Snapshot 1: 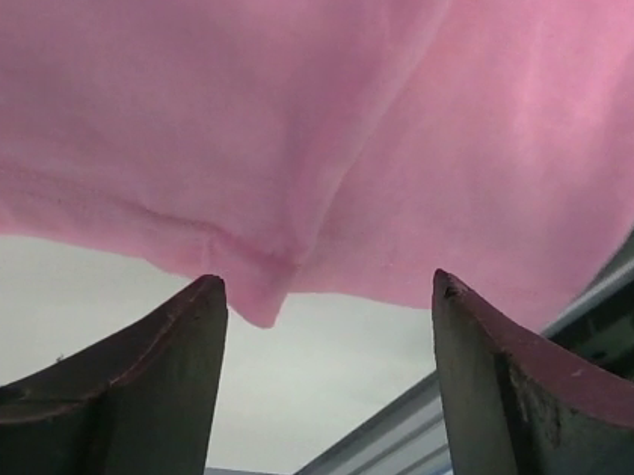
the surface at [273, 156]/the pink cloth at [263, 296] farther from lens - The pink cloth at [263, 296]
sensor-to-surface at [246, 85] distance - 14.5 cm
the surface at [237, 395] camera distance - 28.1 cm
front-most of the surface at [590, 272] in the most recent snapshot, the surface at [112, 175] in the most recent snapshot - The surface at [112, 175] in the most recent snapshot
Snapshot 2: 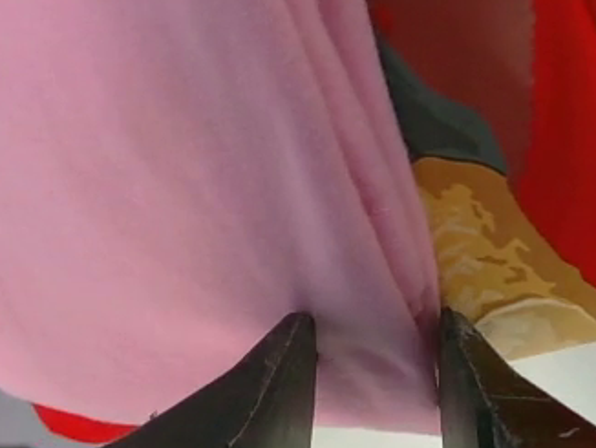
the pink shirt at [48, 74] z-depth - 15.6 cm
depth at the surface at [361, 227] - 13.4 cm
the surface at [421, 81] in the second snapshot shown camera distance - 12.9 cm
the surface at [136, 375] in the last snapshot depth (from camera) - 19.6 cm
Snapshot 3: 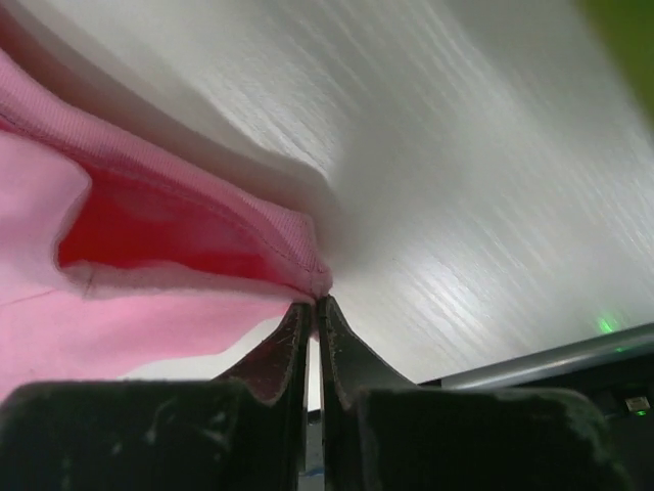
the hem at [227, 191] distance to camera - 13.0 cm
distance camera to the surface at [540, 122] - 10.2 cm
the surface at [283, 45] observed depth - 9.9 cm
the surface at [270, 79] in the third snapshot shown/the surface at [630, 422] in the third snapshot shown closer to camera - The surface at [270, 79] in the third snapshot shown
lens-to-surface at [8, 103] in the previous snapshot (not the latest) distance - 16.8 cm
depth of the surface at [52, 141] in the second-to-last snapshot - 16.7 cm
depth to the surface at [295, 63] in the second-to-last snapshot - 12.3 cm
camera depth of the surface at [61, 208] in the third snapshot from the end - 17.4 cm
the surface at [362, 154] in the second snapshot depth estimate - 13.0 cm
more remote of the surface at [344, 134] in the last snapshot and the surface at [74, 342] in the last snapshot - The surface at [74, 342] in the last snapshot
